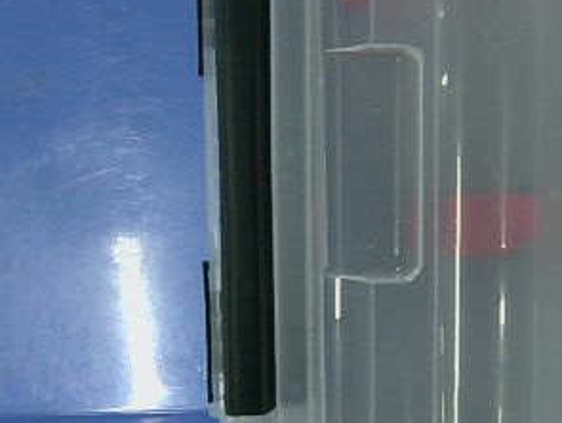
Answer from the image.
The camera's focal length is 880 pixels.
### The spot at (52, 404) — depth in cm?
approximately 50.7 centimeters

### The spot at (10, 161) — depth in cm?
approximately 49.9 centimeters

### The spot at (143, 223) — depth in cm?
approximately 49.7 centimeters

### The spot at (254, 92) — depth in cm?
approximately 31.7 centimeters

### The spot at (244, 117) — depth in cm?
approximately 31.6 centimeters

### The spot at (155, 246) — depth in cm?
approximately 49.7 centimeters

